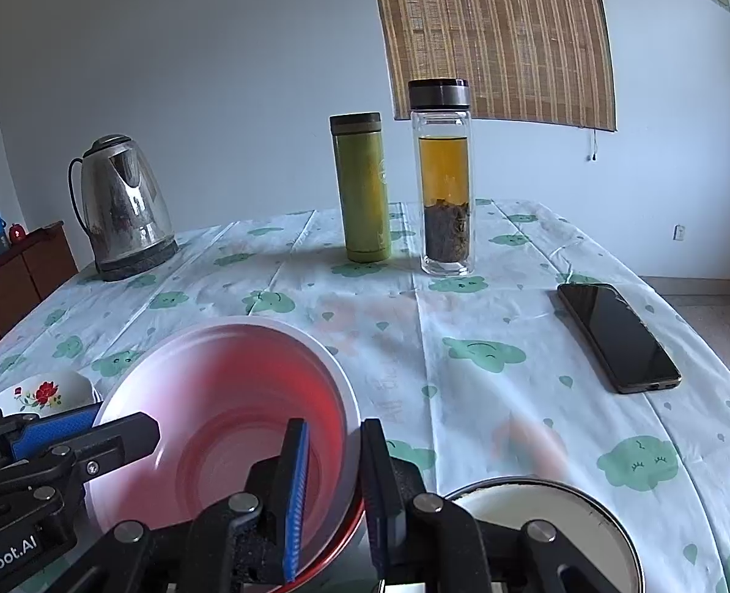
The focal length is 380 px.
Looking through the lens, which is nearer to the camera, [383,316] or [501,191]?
[383,316]

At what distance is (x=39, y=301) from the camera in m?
1.637

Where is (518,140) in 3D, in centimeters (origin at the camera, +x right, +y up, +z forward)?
(74.7, 75.7, 159.5)

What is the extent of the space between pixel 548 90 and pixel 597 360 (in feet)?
5.753

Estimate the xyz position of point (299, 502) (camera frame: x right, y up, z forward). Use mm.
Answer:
(-15, -48, 77)

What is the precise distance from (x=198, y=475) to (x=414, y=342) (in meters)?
0.203

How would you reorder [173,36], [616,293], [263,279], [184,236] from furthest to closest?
[173,36] → [184,236] → [263,279] → [616,293]

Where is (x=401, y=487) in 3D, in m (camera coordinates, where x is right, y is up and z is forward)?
(0.010, -0.046, 0.084)

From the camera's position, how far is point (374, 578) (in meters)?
0.142

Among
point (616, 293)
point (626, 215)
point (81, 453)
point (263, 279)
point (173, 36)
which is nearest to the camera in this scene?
point (81, 453)

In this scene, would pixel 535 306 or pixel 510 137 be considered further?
pixel 510 137

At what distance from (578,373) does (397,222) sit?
40.5 cm

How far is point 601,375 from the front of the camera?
25.2 centimetres

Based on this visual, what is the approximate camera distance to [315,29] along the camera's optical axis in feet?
4.536

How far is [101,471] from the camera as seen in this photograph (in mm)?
98

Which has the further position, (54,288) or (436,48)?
(54,288)

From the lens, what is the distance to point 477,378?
0.259 meters

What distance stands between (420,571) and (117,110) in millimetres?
2243

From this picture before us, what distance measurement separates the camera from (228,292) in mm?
427

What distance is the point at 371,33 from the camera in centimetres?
139.4

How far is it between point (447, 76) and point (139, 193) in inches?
59.48

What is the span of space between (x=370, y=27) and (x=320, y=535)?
71.72 inches

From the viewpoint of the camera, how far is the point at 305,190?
175.0 centimetres
